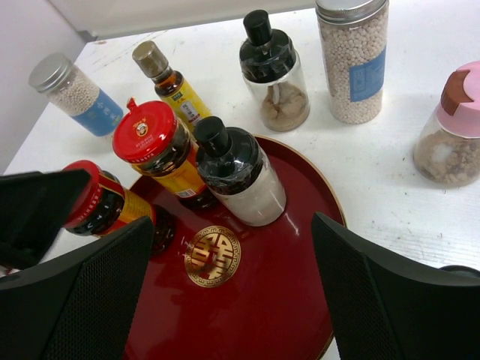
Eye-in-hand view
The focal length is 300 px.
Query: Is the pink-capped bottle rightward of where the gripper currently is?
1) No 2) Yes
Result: 2) Yes
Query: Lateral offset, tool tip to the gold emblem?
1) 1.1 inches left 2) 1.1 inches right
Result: 1) 1.1 inches left
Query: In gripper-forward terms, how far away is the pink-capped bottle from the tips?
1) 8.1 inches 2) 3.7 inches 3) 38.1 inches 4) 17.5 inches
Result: 2) 3.7 inches
